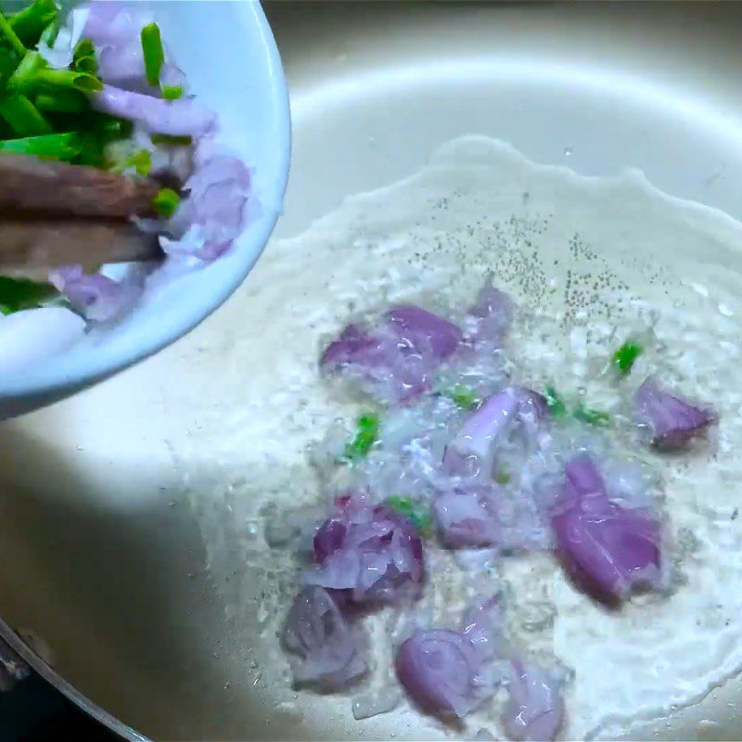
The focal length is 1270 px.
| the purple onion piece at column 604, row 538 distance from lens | 0.333 metres |
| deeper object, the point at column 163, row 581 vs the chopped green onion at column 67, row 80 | The point at column 163, row 581 |
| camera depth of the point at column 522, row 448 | 0.353 metres |
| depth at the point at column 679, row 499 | 0.348 metres |
